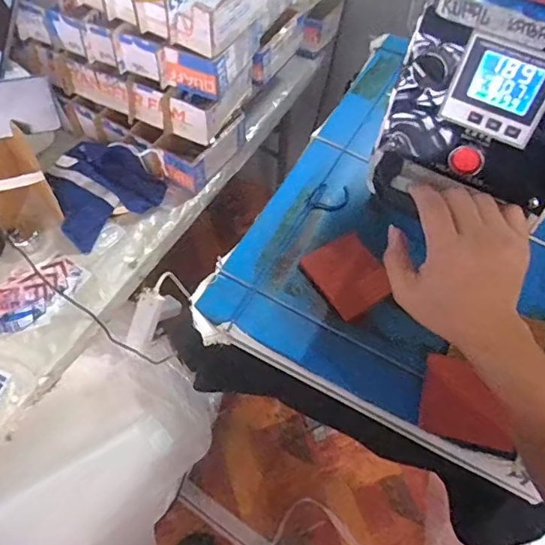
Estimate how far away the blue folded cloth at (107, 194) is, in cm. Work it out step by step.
Endpoints: (64, 235), (156, 175)
Real size: about 18.2 cm
Size in pixels = sqrt((156 - 64)^2 + (235 - 175)^2) = 110 px
Focal length: about 510 px
Distance = focal length * real size / size in pixels = 510 * 18.2 / 110 = 84.4 cm
